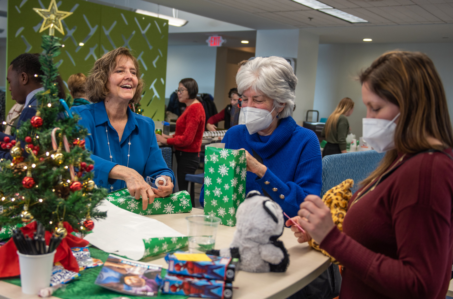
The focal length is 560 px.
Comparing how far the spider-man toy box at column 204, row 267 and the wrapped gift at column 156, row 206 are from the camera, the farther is the wrapped gift.
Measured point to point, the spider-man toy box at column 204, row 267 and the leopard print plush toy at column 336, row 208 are 0.6 metres apart.
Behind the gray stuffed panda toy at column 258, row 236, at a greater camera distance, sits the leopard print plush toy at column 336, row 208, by 0.3 metres.
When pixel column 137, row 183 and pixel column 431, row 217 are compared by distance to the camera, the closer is pixel column 431, row 217.
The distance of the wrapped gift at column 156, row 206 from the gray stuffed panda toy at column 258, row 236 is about 0.7 metres.
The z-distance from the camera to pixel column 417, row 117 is 1.5 metres.
